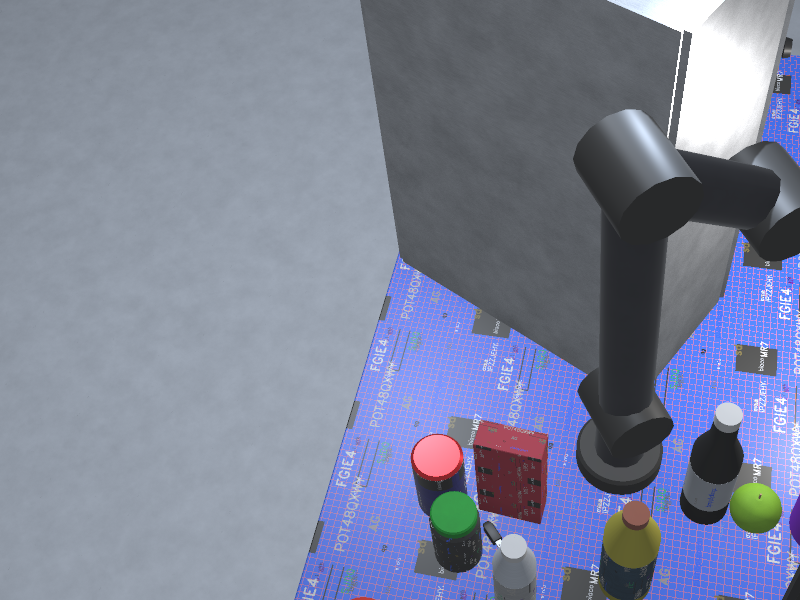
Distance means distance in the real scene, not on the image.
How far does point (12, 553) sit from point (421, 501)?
123.7cm

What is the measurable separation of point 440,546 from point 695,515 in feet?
1.087

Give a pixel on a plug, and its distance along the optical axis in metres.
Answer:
[492,533], 1.411 metres

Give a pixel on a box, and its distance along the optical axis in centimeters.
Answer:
(511, 471), 132.7 centimeters

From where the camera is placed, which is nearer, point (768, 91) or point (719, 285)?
point (768, 91)

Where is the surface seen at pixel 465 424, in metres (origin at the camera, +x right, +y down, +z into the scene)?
(0.091, 0.173, 1.523)

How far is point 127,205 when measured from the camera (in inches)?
111.95

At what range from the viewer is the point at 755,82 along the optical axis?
1214 mm

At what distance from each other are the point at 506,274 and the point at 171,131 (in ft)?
5.645

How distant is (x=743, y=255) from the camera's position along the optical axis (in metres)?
1.647

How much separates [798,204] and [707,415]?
19.23 inches

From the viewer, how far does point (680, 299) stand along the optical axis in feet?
4.682

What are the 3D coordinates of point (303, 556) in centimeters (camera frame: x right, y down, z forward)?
(-19.6, 52.1, 222.2)

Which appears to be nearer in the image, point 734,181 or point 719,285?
point 734,181

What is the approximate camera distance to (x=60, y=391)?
2519 millimetres

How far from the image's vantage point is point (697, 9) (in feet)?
3.314

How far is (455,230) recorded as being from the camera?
5.003 feet

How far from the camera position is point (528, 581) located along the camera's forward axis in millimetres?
1274
